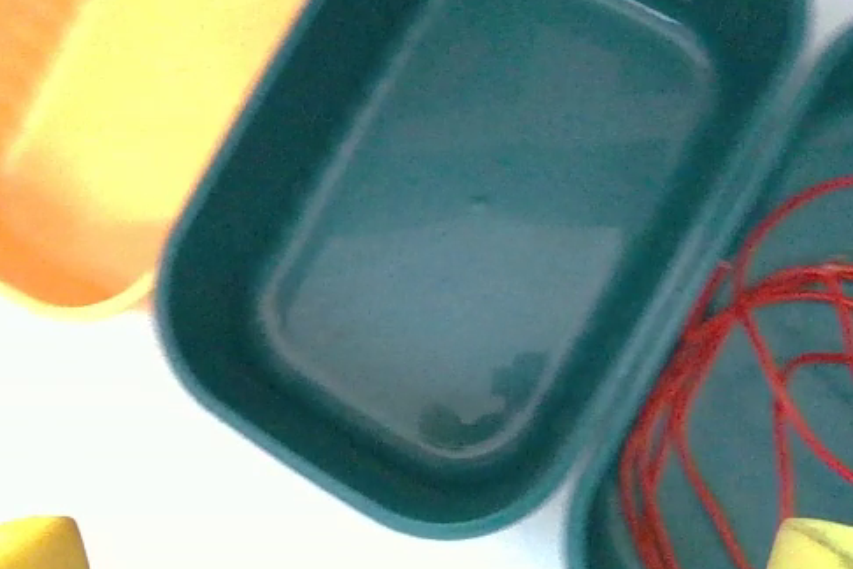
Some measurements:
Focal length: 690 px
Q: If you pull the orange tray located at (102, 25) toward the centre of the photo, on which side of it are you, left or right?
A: Right.
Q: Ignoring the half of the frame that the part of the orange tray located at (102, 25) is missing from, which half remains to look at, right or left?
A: Left.
